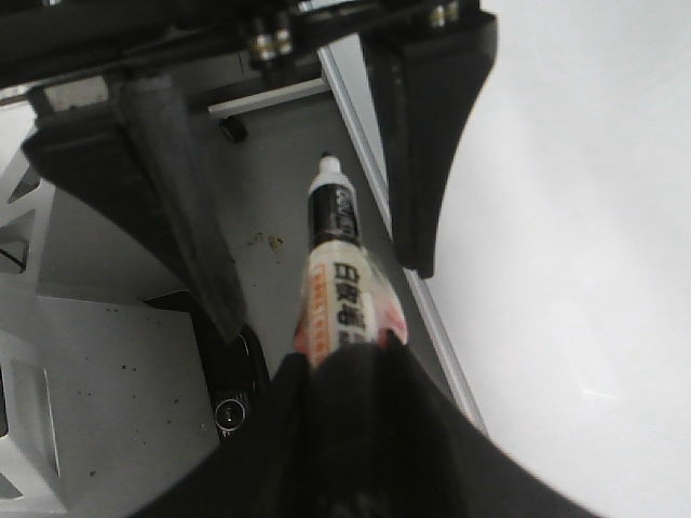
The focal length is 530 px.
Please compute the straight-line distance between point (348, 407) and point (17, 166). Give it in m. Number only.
0.467

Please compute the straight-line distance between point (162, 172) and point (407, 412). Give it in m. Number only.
0.078

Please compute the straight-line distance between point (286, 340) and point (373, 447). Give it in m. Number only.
1.005

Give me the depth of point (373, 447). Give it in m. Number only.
0.077

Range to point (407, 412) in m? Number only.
0.086

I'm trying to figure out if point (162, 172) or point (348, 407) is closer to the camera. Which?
point (348, 407)

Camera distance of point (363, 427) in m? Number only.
0.083

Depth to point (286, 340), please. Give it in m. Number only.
1.063

